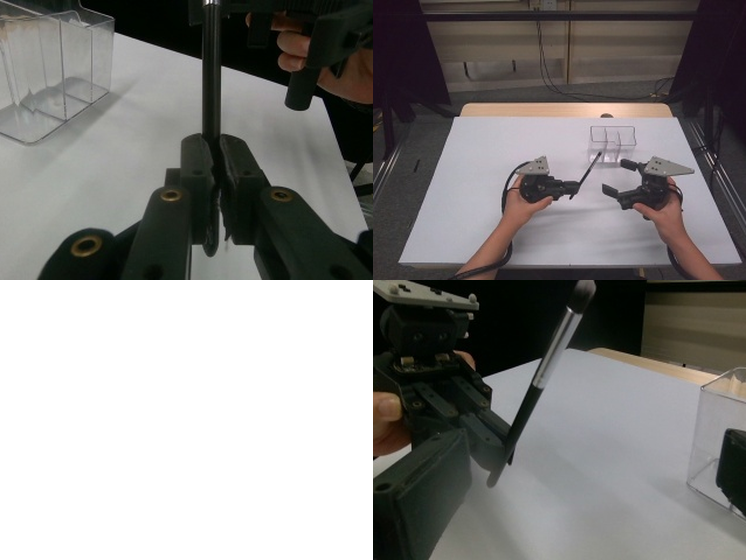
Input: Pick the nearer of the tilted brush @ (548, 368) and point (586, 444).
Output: tilted brush @ (548, 368)
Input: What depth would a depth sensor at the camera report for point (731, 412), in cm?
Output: 17.1
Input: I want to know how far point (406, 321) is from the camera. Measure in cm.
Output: 17.4
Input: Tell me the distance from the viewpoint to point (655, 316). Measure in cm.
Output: 159.2
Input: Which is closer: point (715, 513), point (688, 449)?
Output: point (715, 513)
